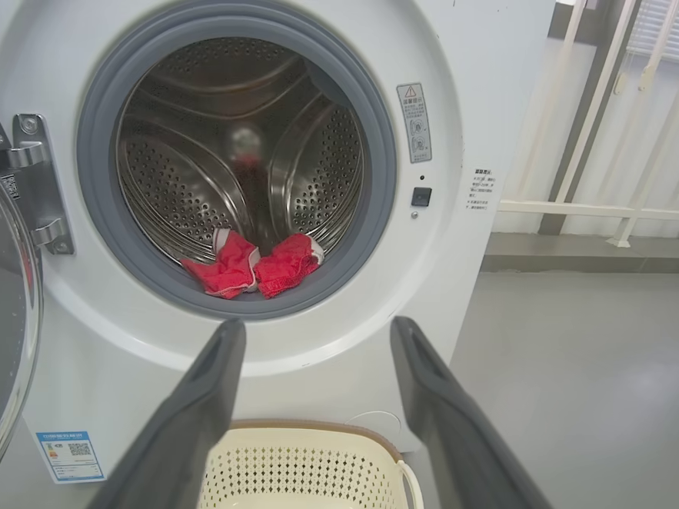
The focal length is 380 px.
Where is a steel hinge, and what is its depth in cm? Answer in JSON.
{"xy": [27, 170], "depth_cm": 32.9}
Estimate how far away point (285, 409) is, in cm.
52.9
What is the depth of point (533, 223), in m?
1.594
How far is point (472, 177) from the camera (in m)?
0.418
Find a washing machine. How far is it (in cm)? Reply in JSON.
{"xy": [252, 98], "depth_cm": 65.2}
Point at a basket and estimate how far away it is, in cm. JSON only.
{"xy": [301, 490], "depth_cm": 55.8}
